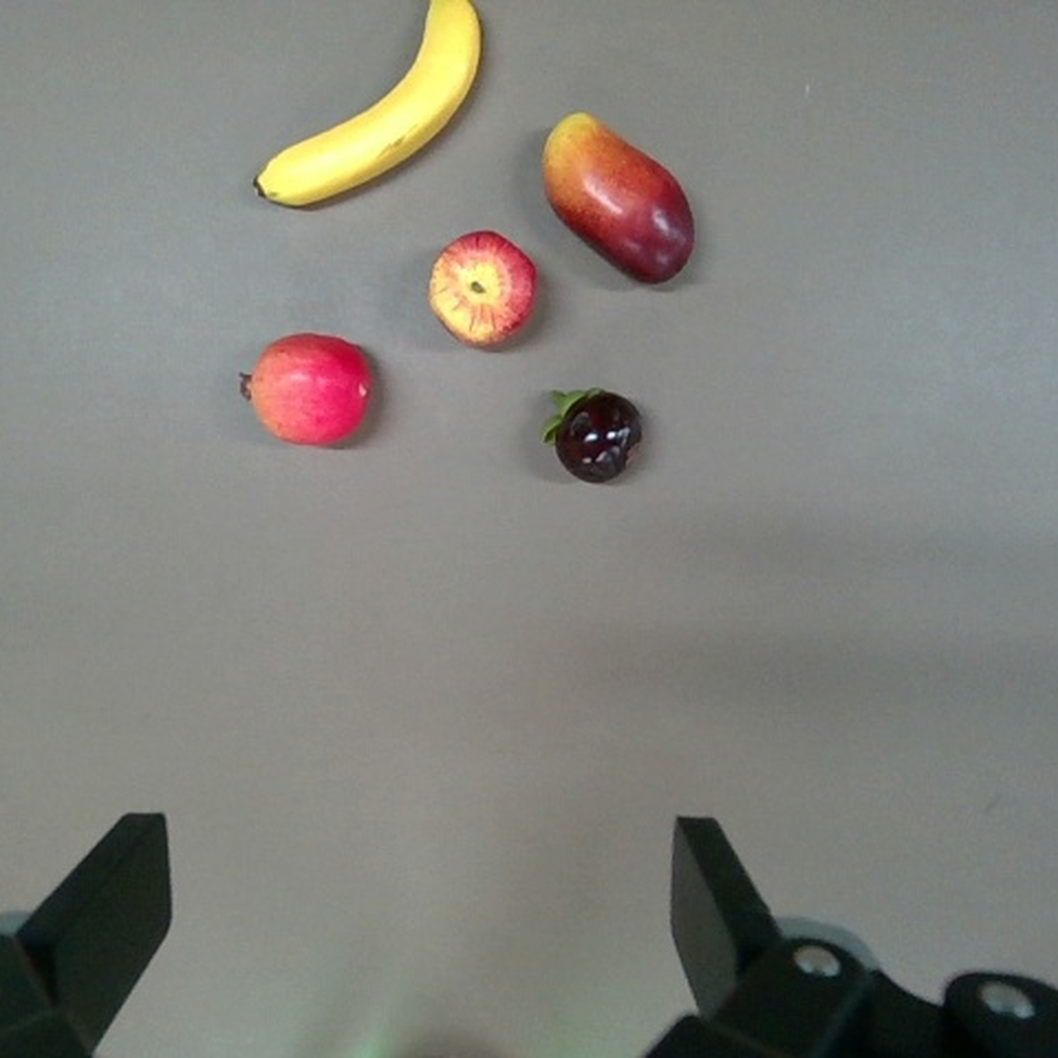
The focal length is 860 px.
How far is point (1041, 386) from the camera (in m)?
0.582
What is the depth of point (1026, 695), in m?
0.615
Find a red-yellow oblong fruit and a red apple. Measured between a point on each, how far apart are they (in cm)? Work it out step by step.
Red-yellow oblong fruit: pixel (607, 188), depth: about 53.2 cm
Red apple: pixel (483, 276), depth: about 53.8 cm
Offset in the image plane: about 9.4 cm
Depth offset = 53.8 - 53.2 = 0.6 cm
Straight-line distance = sqrt(offset in the image plane^2 + depth offset^2) = sqrt(9.4^2 + 0.6^2) = 9.4 cm
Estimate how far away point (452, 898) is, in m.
0.677
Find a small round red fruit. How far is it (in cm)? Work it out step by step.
Location: (307, 386)
Edge pixels: (241, 389), (371, 389)
Size in pixels = 371 - 241 = 130 px
Actual size: about 8.9 cm
Distance = focal length * actual size / size in pixels = 860 * 8.9 / 130 = 58.9 cm
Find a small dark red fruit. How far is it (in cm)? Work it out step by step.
Location: (596, 428)
Edge pixels: (547, 426), (638, 445)
Size in pixels = sqrt((638 - 547)^2 + (445 - 426)^2) = 93 px
Actual size: about 6.2 cm
Distance = focal length * actual size / size in pixels = 860 * 6.2 / 93 = 57.3 cm
